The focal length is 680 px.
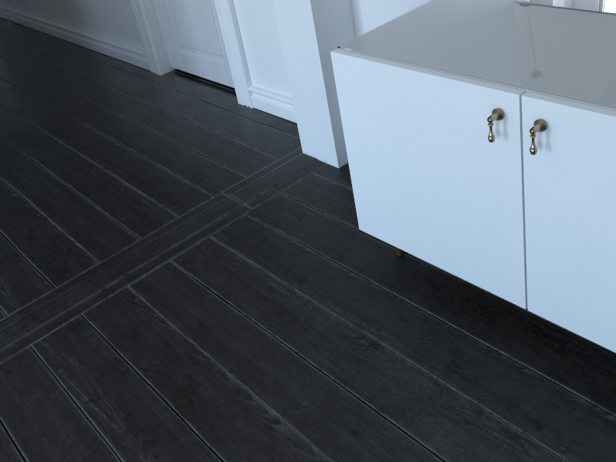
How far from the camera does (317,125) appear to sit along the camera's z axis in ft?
8.91

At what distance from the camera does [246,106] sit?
3.41 meters

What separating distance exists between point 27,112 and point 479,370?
121 inches

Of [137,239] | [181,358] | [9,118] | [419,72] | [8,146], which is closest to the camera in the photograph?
[419,72]

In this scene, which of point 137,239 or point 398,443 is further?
point 137,239

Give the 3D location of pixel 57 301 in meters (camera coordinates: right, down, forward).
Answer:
(-0.84, 0.23, 2.35)

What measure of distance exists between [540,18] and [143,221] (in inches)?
237

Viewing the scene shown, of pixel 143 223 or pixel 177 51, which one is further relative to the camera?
pixel 177 51

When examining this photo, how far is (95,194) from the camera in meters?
2.92

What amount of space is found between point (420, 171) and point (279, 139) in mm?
1328

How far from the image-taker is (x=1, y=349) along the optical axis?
2200 mm

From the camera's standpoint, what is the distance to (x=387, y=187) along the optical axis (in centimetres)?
196

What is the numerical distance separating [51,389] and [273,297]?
689 mm

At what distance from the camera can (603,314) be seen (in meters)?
1.60

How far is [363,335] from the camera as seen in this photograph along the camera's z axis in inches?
78.3

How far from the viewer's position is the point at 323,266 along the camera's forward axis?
227 cm

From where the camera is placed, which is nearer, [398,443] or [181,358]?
[398,443]

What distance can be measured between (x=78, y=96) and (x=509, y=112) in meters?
3.08

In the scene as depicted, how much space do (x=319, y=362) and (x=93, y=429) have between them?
2.03 ft

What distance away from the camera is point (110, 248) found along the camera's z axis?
8.42 ft

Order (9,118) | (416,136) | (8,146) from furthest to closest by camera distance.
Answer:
1. (9,118)
2. (8,146)
3. (416,136)

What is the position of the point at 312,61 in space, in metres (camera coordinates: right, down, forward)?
(0.02, -0.64, 2.52)

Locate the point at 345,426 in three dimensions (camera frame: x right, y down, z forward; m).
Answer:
(0.09, 0.47, 1.75)
